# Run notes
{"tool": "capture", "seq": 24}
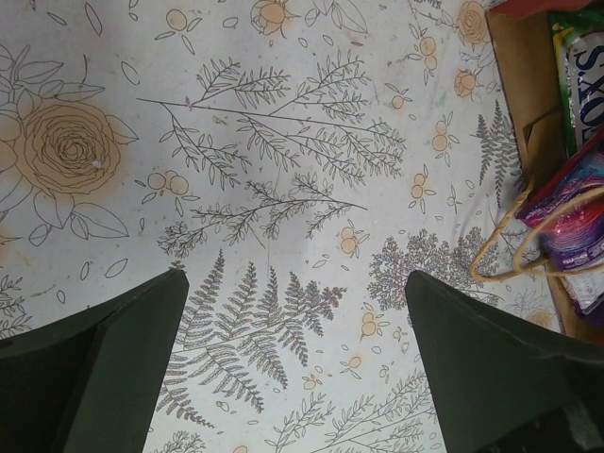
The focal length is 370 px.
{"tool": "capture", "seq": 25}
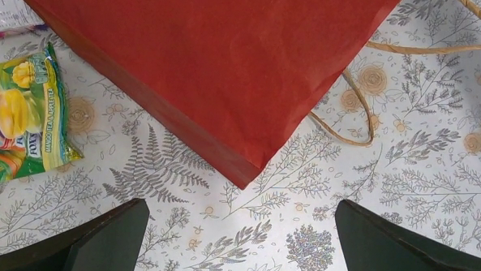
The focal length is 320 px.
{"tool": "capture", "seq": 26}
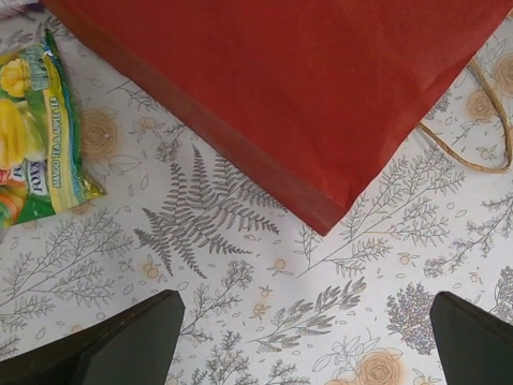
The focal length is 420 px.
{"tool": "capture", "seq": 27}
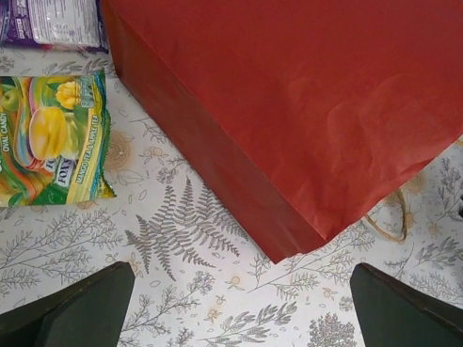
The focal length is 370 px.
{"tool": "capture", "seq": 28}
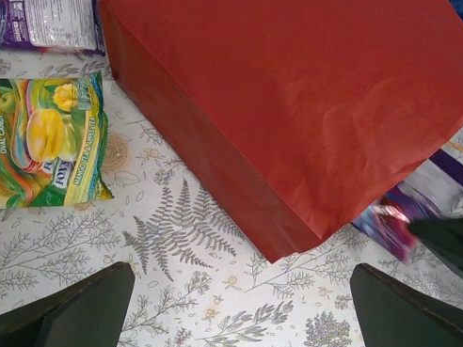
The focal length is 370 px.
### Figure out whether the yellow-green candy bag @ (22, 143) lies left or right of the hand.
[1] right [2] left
2

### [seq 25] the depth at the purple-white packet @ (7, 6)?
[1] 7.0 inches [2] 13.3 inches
2

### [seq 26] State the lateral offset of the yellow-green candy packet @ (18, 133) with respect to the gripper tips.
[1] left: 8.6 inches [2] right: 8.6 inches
1

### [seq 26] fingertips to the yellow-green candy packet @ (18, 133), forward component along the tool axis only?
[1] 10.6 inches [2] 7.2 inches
2

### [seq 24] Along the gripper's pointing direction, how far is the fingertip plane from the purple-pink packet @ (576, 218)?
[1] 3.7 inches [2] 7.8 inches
1

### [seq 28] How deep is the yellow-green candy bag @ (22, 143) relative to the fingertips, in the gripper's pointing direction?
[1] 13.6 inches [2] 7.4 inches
2

